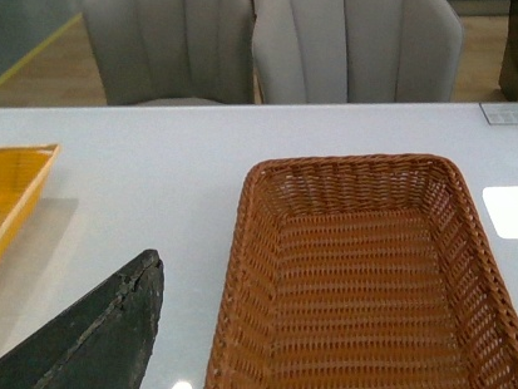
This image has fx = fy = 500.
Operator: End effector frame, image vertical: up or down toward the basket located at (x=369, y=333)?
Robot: Down
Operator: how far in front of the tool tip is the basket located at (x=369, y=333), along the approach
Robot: Approx. 24.4 cm
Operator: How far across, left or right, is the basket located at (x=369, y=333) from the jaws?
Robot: Right by 2.9 cm
